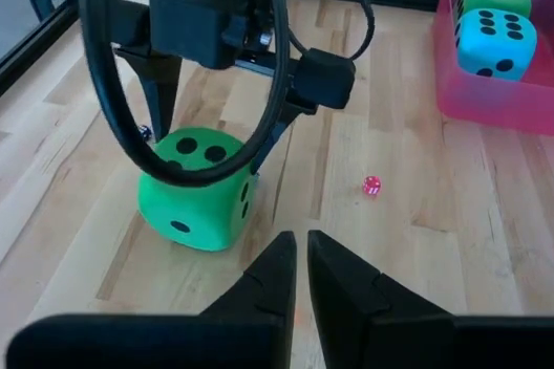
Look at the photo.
Input: Moving the green die at (197, 216) horizontally to reach the pink tray at (549, 105): right or left?
Output: right
Input: Okay, so there's the green die at (197, 216). Is the pink tray at (549, 105) closer to the camera than that, or farther?
Output: farther
Input: On the screen, which way vertically is the green die at (197, 216) from the pink tray at (549, 105)? Up or down?
Output: down
